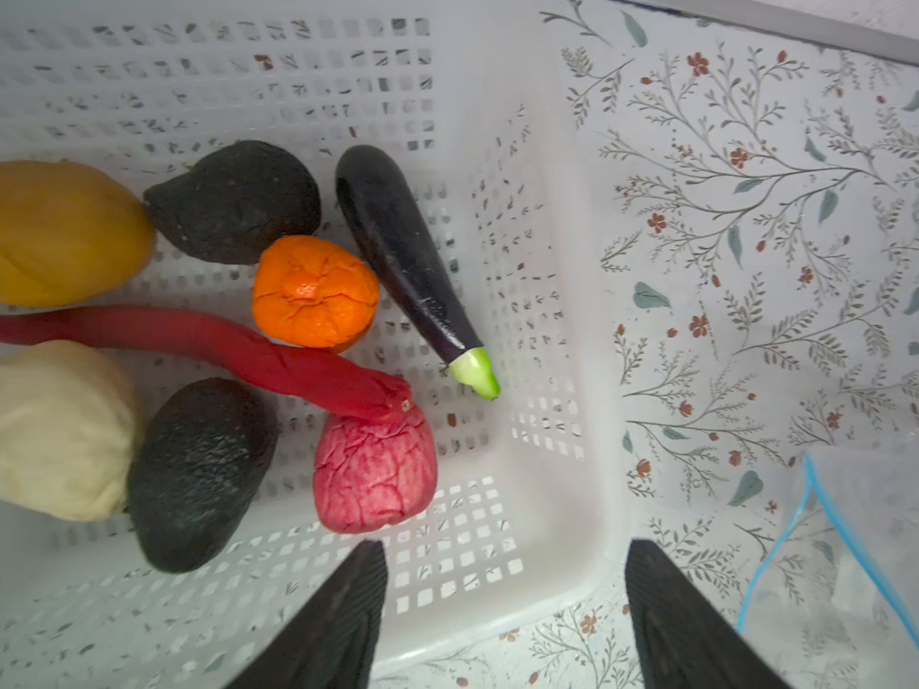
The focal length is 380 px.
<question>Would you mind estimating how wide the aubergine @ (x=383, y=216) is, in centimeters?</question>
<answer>3.5 cm</answer>
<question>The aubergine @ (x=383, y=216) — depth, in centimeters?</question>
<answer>21.5 cm</answer>
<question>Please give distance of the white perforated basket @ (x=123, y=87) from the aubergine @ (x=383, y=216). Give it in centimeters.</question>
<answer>11.8 cm</answer>
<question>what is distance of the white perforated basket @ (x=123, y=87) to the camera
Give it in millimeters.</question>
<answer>169 mm</answer>
